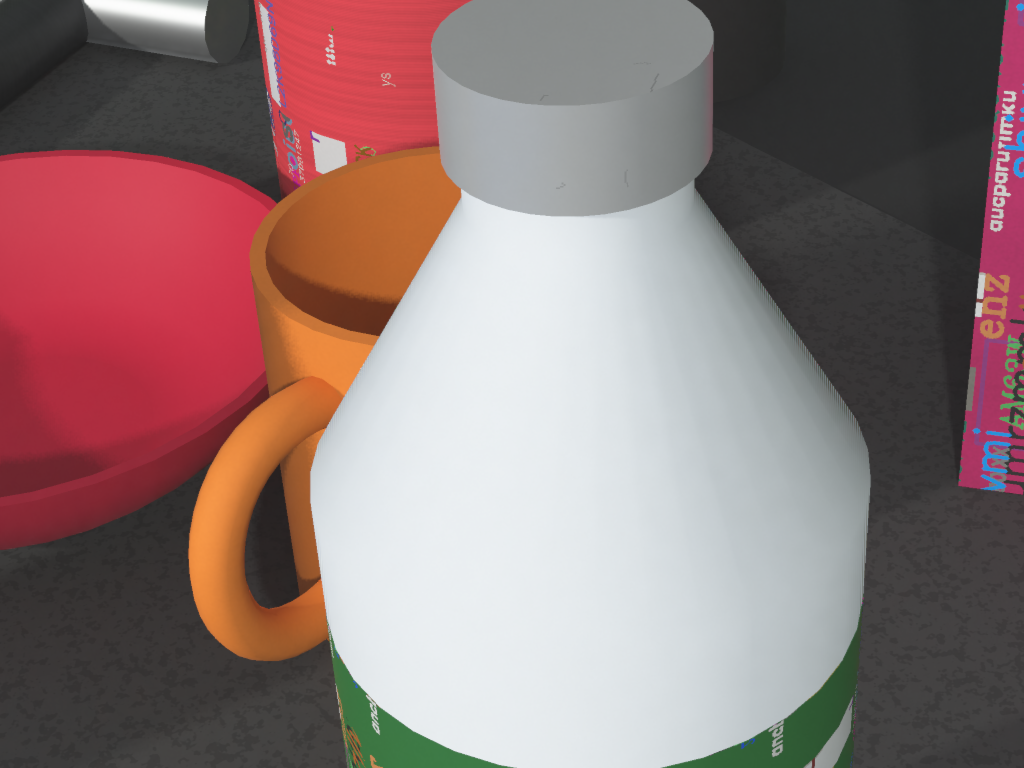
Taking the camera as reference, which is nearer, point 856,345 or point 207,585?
point 207,585

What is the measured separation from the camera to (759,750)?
23.8 centimetres

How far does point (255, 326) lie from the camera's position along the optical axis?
0.480 m

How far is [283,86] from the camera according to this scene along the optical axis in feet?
1.610

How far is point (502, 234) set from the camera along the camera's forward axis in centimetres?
21.9

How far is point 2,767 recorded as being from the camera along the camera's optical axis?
39.4 centimetres

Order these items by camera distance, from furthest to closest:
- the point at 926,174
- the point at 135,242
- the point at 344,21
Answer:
the point at 926,174 > the point at 135,242 > the point at 344,21

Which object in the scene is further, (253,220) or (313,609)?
(253,220)

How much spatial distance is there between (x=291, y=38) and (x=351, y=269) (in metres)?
0.082

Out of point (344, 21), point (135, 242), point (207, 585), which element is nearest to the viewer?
point (207, 585)

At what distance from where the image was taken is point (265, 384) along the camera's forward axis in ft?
1.400

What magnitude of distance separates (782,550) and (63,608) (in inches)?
9.44

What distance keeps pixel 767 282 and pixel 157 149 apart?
18.7 centimetres

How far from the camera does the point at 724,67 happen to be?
1.932 feet

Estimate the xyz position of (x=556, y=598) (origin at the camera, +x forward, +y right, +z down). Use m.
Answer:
(0.222, 0.005, 0.023)

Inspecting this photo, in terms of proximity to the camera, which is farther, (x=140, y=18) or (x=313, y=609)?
(x=140, y=18)

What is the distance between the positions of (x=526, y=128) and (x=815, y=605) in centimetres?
6.7

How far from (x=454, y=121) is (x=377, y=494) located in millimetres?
45

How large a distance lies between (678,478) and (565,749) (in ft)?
0.114

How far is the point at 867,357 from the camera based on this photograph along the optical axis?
0.488 metres

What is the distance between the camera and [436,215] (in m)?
0.423

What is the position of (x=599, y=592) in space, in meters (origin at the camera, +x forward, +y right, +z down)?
(0.221, 0.010, 0.023)

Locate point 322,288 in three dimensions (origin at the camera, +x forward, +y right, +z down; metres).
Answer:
(0.418, -0.039, -0.020)
